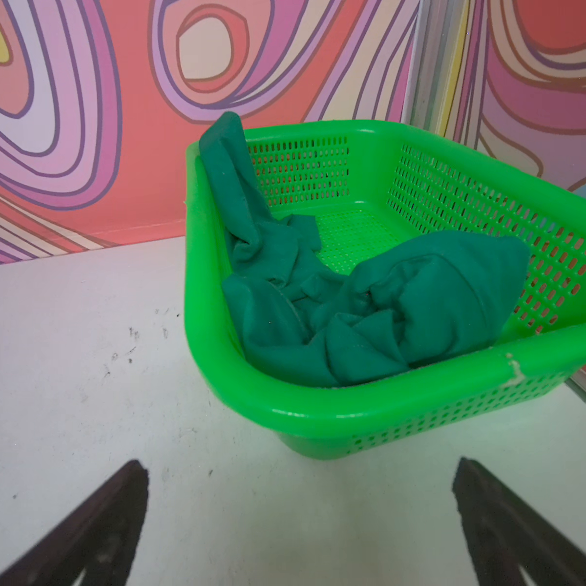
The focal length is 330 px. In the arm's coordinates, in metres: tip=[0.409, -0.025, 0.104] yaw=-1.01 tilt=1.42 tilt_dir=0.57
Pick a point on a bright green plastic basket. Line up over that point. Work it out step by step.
Bright green plastic basket: at (405, 401)
Where the gripper would land: below the image
Offset right in the image ~ 0.038 m
Offset up in the image ~ 0.022 m
Image right, in the arm's axes = (cos(yaw), sin(yaw)) = (cos(-1.01), sin(-1.01)) = (0.532, -0.847)
Image up, in the arm's axes = (-sin(yaw), cos(yaw)) = (0.847, 0.532)
Move = offset right * image right + offset up * image up = 0.038 * (0.532, -0.847) + 0.022 * (0.847, 0.532) = (0.039, -0.020) m
Goal = tip + move = (0.409, -0.025) + (0.039, -0.020) = (0.448, -0.045) m
Length of the move = sqrt(0.039**2 + (-0.020)**2) = 0.044 m
Lined up before the move (within 0.02 m)? 0.044 >= 0.02, so no
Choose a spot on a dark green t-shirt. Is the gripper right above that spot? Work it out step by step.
Dark green t-shirt: at (353, 314)
Where the gripper would land: below the image
Offset right in the image ~ 0.030 m
Offset up in the image ~ 0.084 m
Image right, in the arm's axes = (cos(yaw), sin(yaw)) = (cos(-1.01), sin(-1.01)) = (0.532, -0.847)
Image up, in the arm's axes = (-sin(yaw), cos(yaw)) = (0.847, 0.532)
Move = offset right * image right + offset up * image up = 0.030 * (0.532, -0.847) + 0.084 * (0.847, 0.532) = (0.087, 0.019) m
Goal = tip + move = (0.409, -0.025) + (0.087, 0.019) = (0.496, -0.006) m
Length of the move = sqrt(0.087**2 + 0.019**2) = 0.089 m
Lined up (within 0.02 m)? 0.089 >= 0.02, so no
